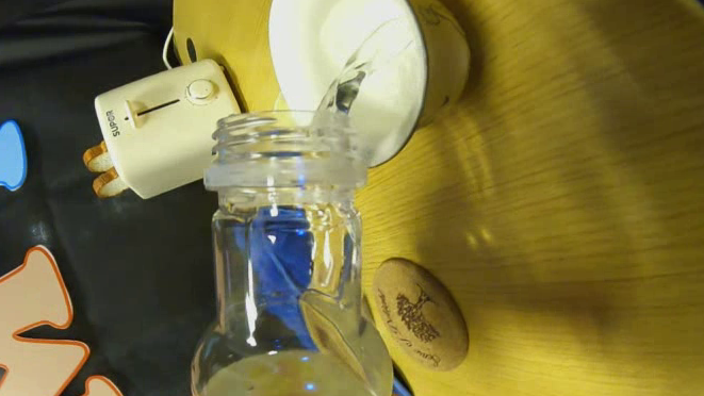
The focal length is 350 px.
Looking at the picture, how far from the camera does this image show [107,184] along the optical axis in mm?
343

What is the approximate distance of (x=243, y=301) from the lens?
0.079 m

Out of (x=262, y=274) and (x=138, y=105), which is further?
(x=138, y=105)

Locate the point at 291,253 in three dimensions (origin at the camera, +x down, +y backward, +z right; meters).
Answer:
(0.015, -0.080, -0.015)

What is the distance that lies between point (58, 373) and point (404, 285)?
0.508 metres

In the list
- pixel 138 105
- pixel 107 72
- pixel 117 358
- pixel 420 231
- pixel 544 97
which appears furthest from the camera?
pixel 107 72

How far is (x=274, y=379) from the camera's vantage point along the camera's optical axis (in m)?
0.073

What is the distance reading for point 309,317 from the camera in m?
0.080

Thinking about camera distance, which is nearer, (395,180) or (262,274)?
(262,274)

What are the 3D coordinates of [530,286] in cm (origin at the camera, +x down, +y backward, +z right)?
(4.4, -14.4, 8.8)

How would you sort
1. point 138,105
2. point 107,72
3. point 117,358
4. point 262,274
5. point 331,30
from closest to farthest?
point 262,274 → point 331,30 → point 138,105 → point 117,358 → point 107,72

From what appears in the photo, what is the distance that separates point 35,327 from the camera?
0.302 m

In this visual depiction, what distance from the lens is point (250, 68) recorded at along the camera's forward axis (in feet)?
1.005

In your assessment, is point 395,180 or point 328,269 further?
point 395,180

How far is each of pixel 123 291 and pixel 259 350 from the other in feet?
1.481

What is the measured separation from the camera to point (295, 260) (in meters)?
0.080

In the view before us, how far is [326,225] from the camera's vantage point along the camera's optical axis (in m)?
0.083

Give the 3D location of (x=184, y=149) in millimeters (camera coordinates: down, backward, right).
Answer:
(-61, -311, -165)

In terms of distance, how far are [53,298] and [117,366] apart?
154 mm

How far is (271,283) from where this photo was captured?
78 millimetres

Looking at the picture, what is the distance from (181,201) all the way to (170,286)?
6.04 inches

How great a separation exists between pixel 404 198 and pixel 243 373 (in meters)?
0.155

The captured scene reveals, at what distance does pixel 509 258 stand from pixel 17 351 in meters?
0.621
